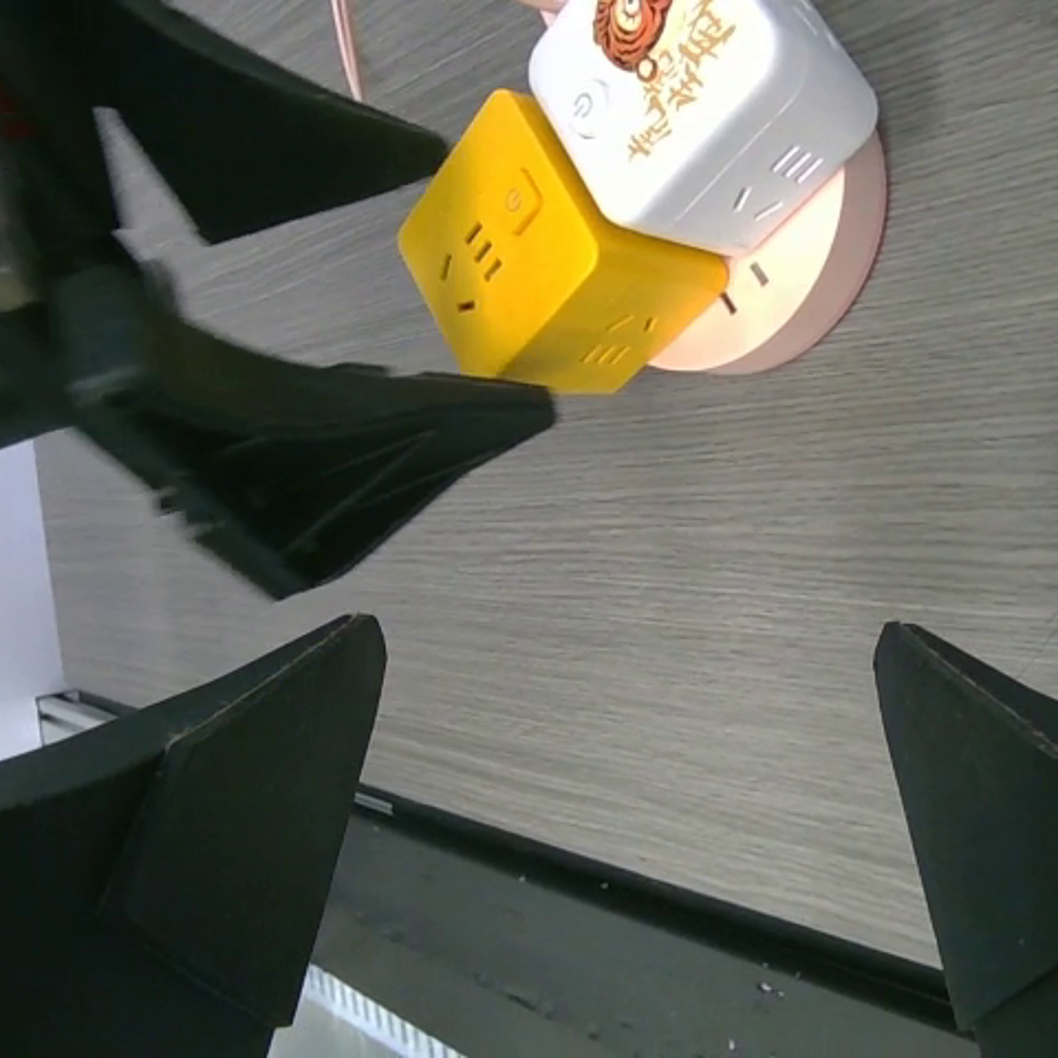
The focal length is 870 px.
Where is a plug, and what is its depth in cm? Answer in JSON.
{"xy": [545, 296], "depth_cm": 21.6}
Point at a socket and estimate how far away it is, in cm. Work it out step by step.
Pixel: (792, 292)
Edge pixels: (691, 372), (887, 204)
Size in pixels = sqrt((887 - 691)**2 + (372 - 204)**2) = 258 px
Physical size ~ 7.3 cm
Depth = focal length * physical size / size in pixels = 870 * 7.3 / 258 = 24.6 cm
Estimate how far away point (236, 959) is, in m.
0.098
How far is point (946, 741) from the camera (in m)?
0.112
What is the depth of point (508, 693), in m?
0.373
